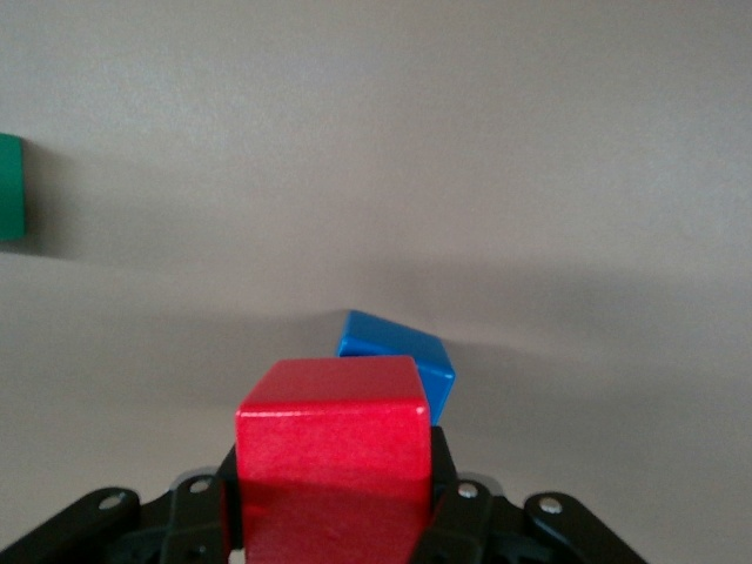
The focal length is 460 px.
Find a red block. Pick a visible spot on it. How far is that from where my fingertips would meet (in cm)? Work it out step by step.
Where the fingertips would meet: at (349, 449), depth ≈ 16.4 cm
Red block: at (335, 429), depth ≈ 12.2 cm
Forward = object depth - fingertip depth = 12.2 - 16.4 = -4.2 cm
Right of the fingertips ≈ -0.1 cm
Down from the fingertips ≈ -2.1 cm
Distance = √(forward² + right² + down²) = √((-4.2)² + (-0.1)² + (-2.1)²) = 4.7 cm
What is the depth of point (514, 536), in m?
0.104
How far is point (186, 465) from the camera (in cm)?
24.4
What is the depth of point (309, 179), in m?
0.216
